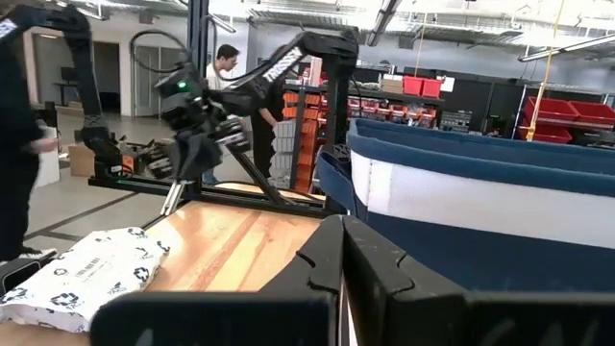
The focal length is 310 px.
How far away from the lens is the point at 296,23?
4543mm

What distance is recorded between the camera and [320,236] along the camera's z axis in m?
0.085

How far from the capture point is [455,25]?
392.8 centimetres

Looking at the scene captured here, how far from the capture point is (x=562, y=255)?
6.39 inches

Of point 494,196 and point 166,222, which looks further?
point 166,222

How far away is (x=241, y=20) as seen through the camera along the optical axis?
4.663m

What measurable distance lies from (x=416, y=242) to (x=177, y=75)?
483 mm

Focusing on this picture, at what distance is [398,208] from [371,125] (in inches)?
9.68

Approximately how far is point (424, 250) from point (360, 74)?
2.745 metres

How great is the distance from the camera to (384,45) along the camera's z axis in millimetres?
4227

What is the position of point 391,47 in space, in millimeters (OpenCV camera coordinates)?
(1130, -1734, 4211)

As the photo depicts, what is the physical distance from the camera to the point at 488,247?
0.168 m

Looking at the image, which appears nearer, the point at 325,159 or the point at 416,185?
the point at 416,185

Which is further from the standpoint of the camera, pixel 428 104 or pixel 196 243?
pixel 428 104

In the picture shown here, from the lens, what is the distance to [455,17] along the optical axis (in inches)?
153.83

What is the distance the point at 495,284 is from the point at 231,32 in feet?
17.123

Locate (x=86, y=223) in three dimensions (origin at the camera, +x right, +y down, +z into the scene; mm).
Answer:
(-1782, 387, 2483)
